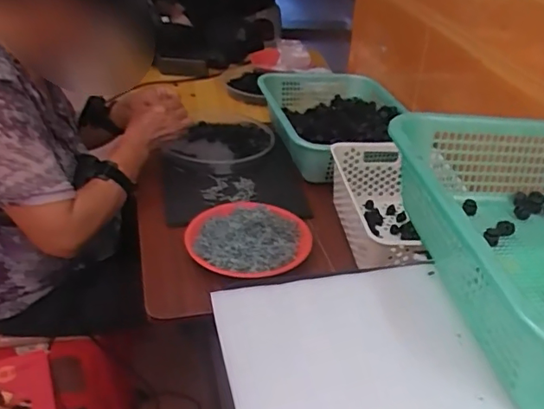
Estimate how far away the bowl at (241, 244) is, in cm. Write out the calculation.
Opposite edges: (184, 239), (313, 239)
Physical size ≈ 20.5 cm
Apparent size = 313 − 184 = 129 px
Focal length ≈ 530 px
Distance from the camera = focal length × physical size ÷ apparent size = 530 × 20.5 ÷ 129 = 84.2 cm
